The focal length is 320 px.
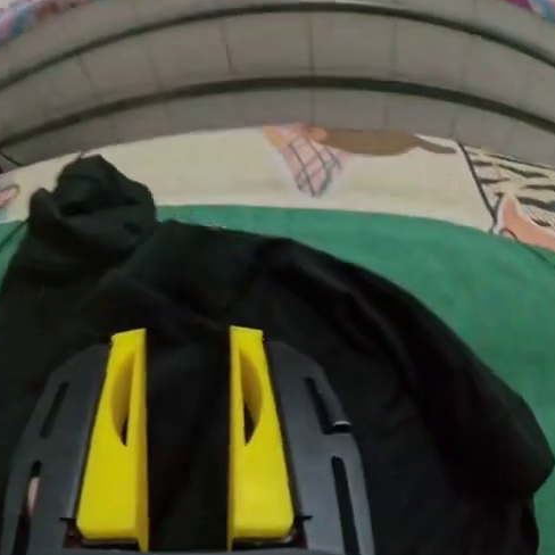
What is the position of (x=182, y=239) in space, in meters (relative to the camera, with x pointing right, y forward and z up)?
(-0.122, 0.410, 0.052)

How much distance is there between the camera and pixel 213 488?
27.1 centimetres

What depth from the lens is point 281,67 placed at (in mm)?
1016

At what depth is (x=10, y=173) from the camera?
28.68 inches

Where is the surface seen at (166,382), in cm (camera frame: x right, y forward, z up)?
(-11.7, 31.5, -11.2)

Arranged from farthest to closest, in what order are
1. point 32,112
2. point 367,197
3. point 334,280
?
point 32,112 → point 367,197 → point 334,280

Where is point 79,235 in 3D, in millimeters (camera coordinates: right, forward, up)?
(-271, 392, 69)

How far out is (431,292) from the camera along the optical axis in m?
0.410

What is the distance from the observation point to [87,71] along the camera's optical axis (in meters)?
0.957

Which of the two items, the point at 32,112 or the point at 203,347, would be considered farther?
the point at 32,112

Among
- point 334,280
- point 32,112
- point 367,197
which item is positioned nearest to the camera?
point 334,280

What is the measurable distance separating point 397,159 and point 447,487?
1.777ft

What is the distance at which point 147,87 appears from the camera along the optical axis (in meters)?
1.052

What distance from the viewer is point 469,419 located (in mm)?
274

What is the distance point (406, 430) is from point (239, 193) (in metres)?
0.435

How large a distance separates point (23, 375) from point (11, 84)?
134.4 centimetres

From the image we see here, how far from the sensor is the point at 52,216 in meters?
0.395

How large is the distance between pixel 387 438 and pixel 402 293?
6.16 inches

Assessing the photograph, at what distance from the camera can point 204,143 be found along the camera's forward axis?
26.15 inches

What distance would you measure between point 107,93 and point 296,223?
1.079 meters

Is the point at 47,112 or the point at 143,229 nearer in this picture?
the point at 143,229

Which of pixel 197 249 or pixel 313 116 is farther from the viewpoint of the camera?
pixel 313 116

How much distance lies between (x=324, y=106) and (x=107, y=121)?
0.852m
